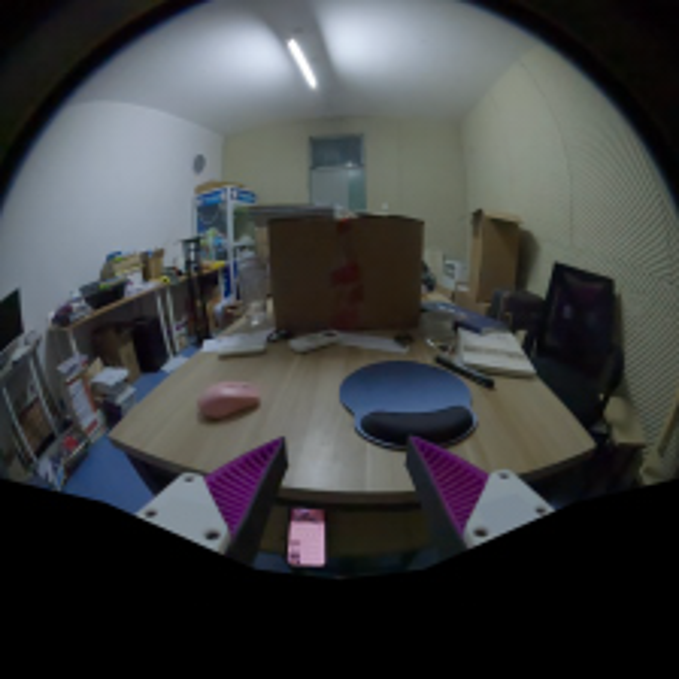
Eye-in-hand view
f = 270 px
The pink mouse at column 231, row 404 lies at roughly 38.6 centimeters from the camera.
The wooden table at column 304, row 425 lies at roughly 36.7 centimeters from the camera.
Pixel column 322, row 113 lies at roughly 299.3 centimeters from the camera.
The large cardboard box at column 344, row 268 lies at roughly 68.1 centimeters from the camera.
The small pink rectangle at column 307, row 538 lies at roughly 41.3 centimeters from the camera.
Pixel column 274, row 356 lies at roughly 59.8 centimeters from the camera.
